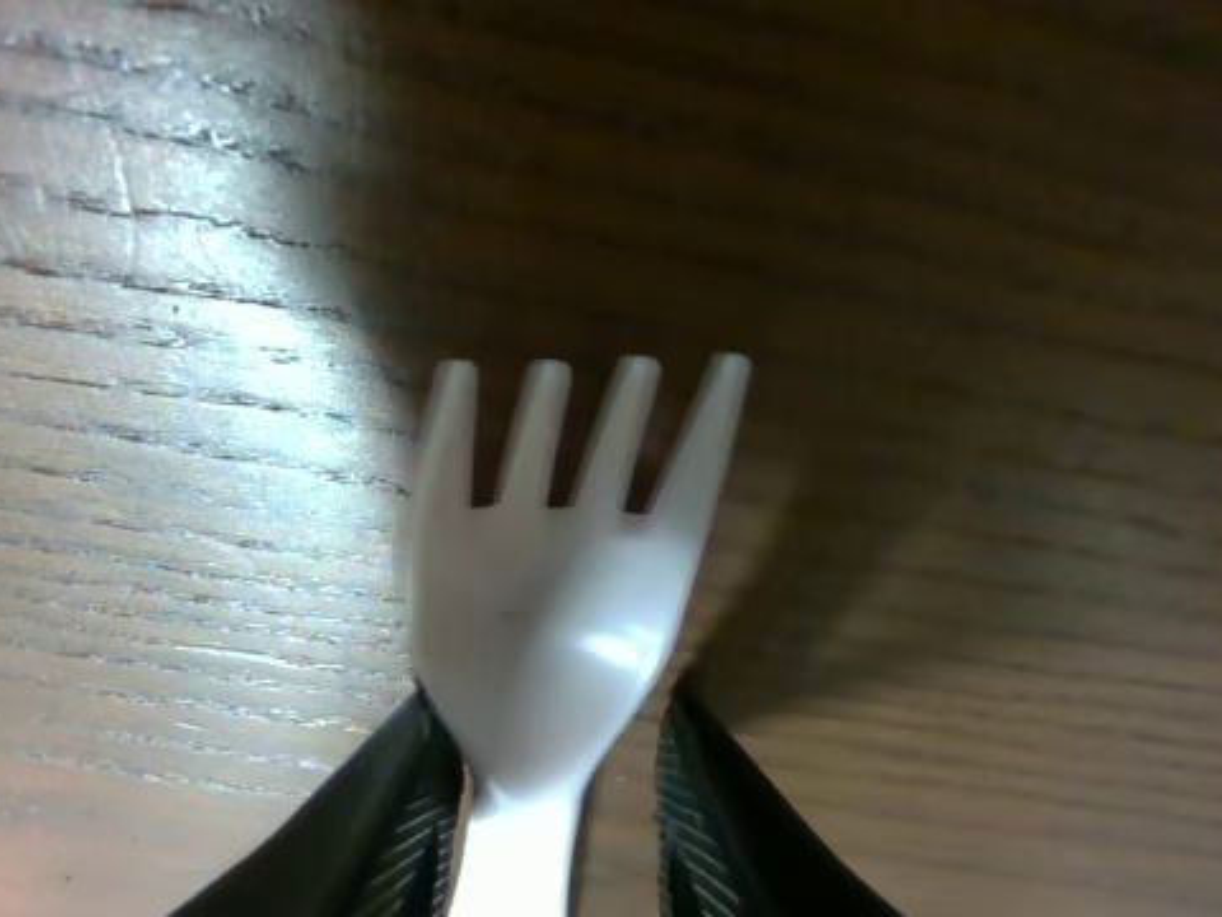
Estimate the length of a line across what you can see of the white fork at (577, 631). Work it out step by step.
Real size ≈ 2.7 cm
Edge pixels: (412, 599), (669, 650)
Size in pixels = √((669 - 412)² + (650 - 599)²) = 262 px
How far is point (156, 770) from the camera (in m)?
0.110
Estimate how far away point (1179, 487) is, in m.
0.072
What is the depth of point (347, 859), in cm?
6.6
